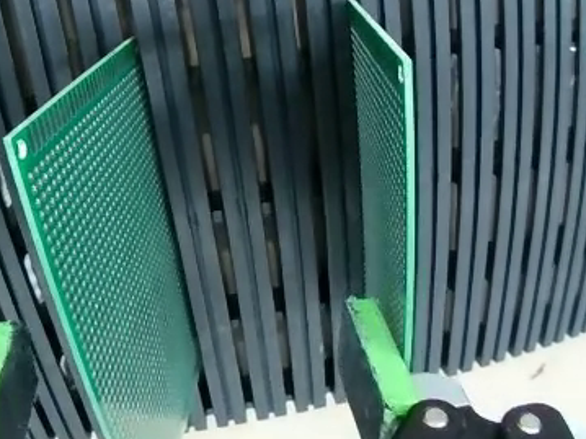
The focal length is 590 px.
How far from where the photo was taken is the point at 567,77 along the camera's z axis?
0.184 meters

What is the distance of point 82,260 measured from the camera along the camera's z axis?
0.372 feet

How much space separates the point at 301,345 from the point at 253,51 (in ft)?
0.351

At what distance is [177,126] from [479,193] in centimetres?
10.4

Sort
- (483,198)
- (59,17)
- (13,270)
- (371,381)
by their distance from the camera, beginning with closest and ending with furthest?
(371,381) → (59,17) → (13,270) → (483,198)

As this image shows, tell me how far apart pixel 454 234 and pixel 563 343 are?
127mm

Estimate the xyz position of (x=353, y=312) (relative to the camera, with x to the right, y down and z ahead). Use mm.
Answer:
(14, 22, 138)

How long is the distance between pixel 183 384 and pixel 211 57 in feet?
0.341

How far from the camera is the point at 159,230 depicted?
0.556 ft

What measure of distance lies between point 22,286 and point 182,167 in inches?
2.63

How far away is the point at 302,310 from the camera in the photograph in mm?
207

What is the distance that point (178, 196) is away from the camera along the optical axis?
0.176 m

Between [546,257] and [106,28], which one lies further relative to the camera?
[546,257]

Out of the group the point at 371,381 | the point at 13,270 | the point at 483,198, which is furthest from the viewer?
the point at 483,198

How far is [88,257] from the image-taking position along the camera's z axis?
11.7 cm

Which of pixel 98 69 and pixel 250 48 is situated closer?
pixel 98 69

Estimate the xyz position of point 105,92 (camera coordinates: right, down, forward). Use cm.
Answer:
(-4.3, -3.0, 13.1)

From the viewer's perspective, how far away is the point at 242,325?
0.207 metres

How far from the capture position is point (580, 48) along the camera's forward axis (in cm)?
18.0

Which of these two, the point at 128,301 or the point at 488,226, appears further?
the point at 488,226

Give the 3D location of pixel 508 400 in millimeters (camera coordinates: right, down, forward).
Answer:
(115, 96, 291)

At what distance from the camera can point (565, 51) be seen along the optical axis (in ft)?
0.588

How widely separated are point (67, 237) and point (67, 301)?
1.2 centimetres
